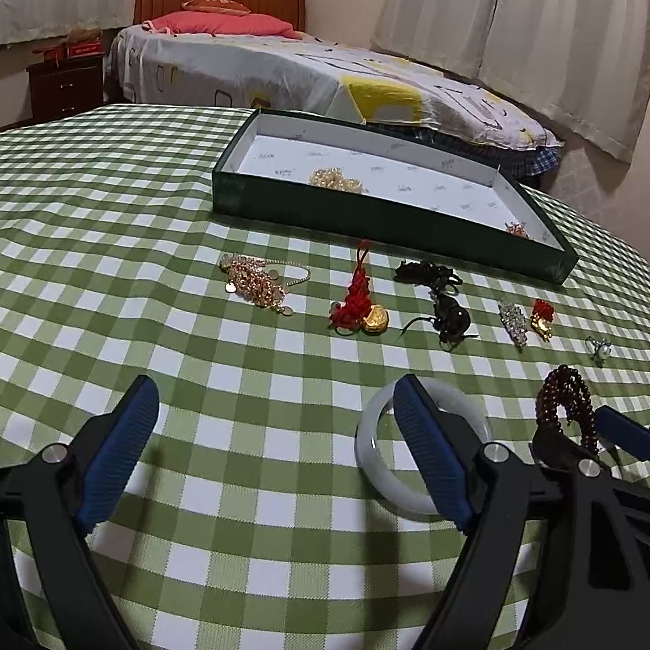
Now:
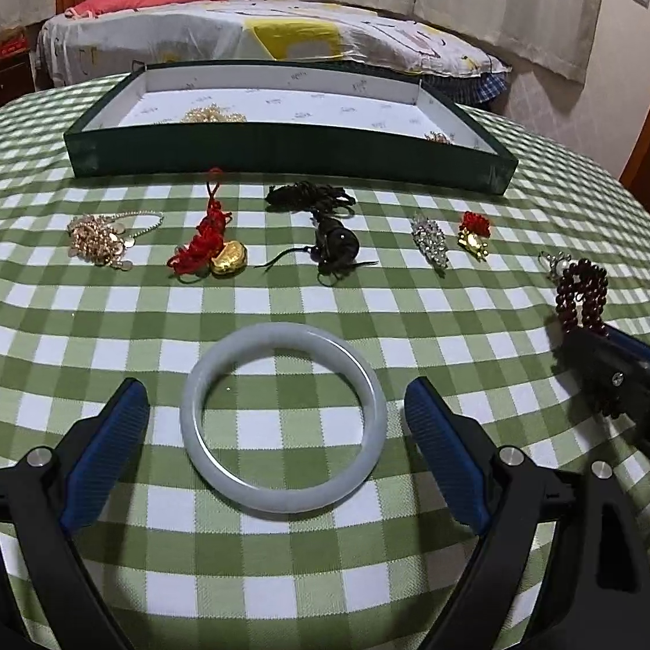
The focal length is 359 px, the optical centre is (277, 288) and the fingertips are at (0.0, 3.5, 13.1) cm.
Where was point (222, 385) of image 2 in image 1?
[381, 421]
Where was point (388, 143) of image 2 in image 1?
[486, 234]
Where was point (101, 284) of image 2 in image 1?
[266, 324]
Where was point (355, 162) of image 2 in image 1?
[458, 246]
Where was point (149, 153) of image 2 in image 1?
[288, 206]
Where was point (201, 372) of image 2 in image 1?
[375, 411]
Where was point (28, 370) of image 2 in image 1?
[203, 393]
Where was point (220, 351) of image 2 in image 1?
[384, 396]
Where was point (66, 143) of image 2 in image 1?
[209, 177]
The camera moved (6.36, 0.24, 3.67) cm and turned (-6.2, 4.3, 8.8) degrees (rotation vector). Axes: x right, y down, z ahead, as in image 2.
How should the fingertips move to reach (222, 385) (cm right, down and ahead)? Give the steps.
Same point in image 1: (381, 421)
Lens distortion: too large to triangulate
Depth ≈ 12.4 cm
Right of the camera ≈ -2.0 cm
Down from the camera ≈ 3.5 cm
Offset = (right, down, depth) - fingertips = (-2.0, 3.5, 12.4) - (0.0, 3.5, 13.1) = (-2.0, 0.0, -0.7) cm
Would the fingertips close on that exact spot? yes
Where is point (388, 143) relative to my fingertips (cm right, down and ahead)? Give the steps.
Same point in image 1: (486, 234)
Lens distortion: too large to triangulate
Depth ≈ 21.1 cm
Right of the camera ≈ 7.1 cm
Down from the camera ≈ -9.4 cm
Offset = (right, down, depth) - fingertips = (7.1, -9.4, 21.1) - (0.0, 3.5, 13.1) = (7.1, -12.9, 8.0) cm
Would the fingertips close on that exact spot? no
